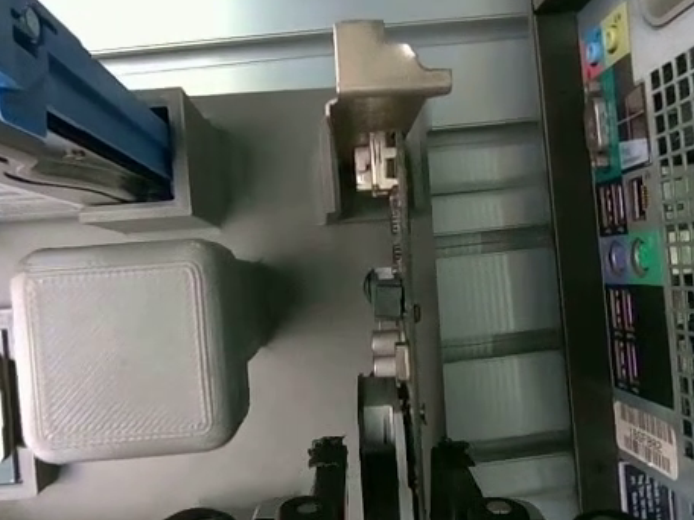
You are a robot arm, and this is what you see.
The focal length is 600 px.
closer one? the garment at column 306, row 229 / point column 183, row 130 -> I'd need a view that shows the garment, and this one doesn't.
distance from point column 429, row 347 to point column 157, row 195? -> 0.109 meters
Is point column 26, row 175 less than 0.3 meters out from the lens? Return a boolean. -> true
